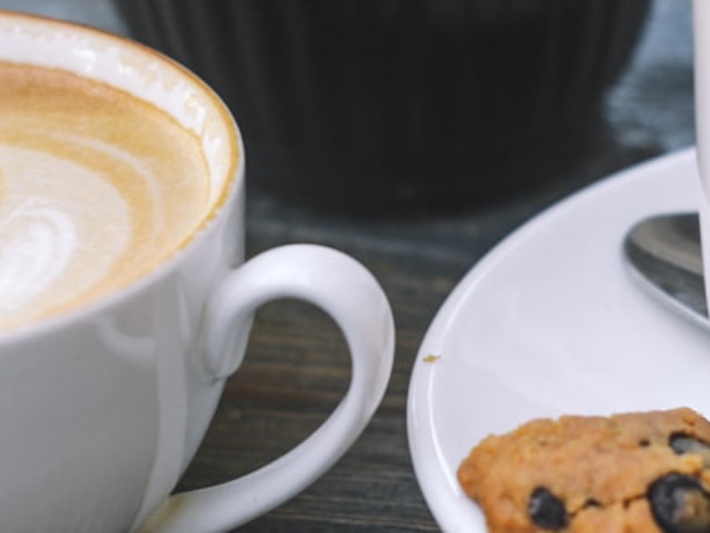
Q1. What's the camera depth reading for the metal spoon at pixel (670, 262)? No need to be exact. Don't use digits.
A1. Forty-two centimetres

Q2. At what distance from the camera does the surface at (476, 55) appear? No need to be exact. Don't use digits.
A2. Forty-seven centimetres

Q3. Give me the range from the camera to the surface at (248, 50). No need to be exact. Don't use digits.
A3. Forty-seven centimetres

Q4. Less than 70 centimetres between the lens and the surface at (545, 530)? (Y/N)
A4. Y

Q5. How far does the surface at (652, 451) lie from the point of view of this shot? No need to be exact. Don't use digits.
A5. Thirty-six centimetres

